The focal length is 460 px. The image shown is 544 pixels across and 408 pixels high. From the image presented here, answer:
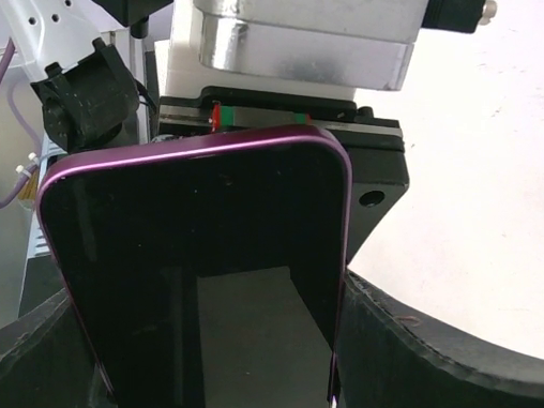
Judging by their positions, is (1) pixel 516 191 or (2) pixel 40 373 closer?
(2) pixel 40 373

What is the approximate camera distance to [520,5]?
0.753 metres

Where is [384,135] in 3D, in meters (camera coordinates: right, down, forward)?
(0.038, -0.023, 0.166)

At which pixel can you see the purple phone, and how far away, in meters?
[190,228], 0.104 meters

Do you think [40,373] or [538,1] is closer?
[40,373]

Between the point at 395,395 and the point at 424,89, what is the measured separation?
56.4 cm

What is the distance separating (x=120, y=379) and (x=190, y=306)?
0.032 metres

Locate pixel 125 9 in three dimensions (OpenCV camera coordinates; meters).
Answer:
(-0.069, -0.092, 0.213)

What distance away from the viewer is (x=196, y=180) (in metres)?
0.099

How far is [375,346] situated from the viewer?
11.5 centimetres

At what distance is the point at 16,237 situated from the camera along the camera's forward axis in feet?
1.476

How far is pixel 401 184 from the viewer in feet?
0.516

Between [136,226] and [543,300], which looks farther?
[543,300]

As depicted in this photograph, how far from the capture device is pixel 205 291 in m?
0.114

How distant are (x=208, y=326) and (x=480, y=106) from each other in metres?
0.559

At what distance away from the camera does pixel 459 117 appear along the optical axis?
1.889 feet

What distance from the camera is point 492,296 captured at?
416 millimetres

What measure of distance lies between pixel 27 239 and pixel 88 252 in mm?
406
